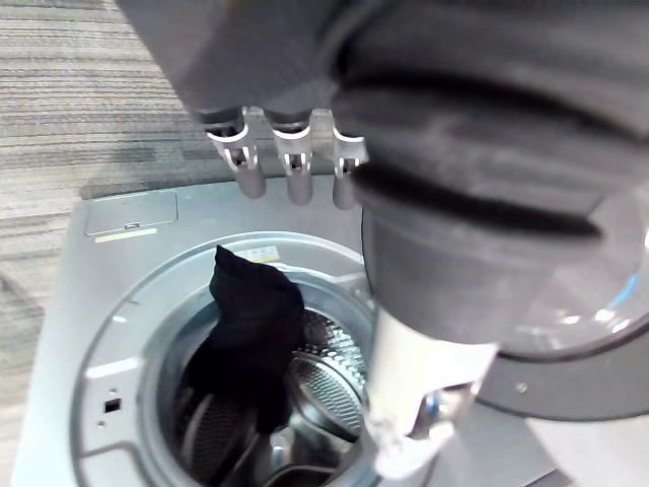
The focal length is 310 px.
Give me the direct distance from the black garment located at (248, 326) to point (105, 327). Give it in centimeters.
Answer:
around 18 centimeters
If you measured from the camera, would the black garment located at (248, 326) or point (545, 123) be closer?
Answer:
point (545, 123)
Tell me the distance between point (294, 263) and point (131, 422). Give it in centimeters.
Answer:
around 29 centimeters
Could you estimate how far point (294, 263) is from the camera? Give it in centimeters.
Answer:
around 50 centimeters
